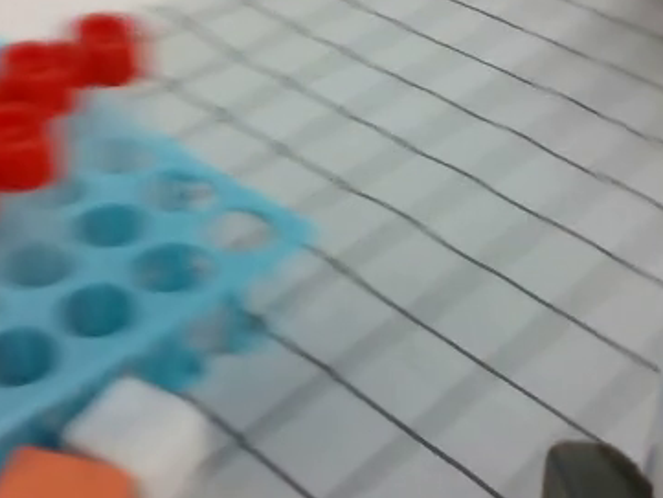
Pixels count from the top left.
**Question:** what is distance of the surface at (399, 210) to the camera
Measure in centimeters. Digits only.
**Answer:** 53.2

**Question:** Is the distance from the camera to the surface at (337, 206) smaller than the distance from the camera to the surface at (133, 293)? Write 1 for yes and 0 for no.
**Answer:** 0

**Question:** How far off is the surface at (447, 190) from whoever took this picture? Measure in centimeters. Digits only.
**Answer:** 54.8

